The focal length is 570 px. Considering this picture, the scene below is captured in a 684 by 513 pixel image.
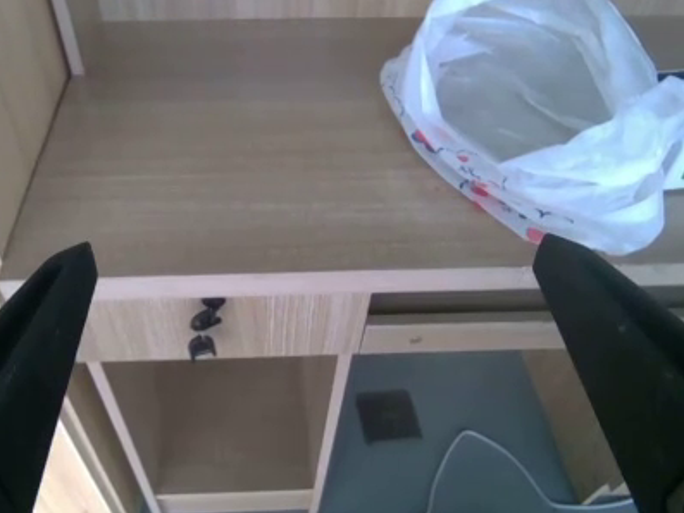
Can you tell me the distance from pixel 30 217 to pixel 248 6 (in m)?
0.42

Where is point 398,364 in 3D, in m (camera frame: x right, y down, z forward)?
(0.116, 0.230, 1.204)

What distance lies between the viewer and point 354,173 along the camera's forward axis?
22.15 inches

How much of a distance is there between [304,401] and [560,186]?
65.9cm

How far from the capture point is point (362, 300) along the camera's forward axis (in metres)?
0.53

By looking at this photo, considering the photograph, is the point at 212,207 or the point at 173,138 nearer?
the point at 212,207

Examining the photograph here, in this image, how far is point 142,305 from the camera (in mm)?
477

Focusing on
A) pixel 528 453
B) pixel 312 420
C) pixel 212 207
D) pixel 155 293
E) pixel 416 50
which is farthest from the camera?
pixel 528 453

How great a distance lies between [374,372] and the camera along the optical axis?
118.1 cm

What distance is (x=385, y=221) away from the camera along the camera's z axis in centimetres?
52.2

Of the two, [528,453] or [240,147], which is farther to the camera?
[528,453]

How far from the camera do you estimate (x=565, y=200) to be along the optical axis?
18.71 inches

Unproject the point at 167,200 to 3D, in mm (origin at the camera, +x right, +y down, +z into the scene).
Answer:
(-161, -51, 507)

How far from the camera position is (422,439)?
1106 mm

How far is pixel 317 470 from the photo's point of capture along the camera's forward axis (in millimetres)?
829

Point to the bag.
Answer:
(536,102)

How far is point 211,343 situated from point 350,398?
2.259 ft

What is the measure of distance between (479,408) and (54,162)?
36.79 inches
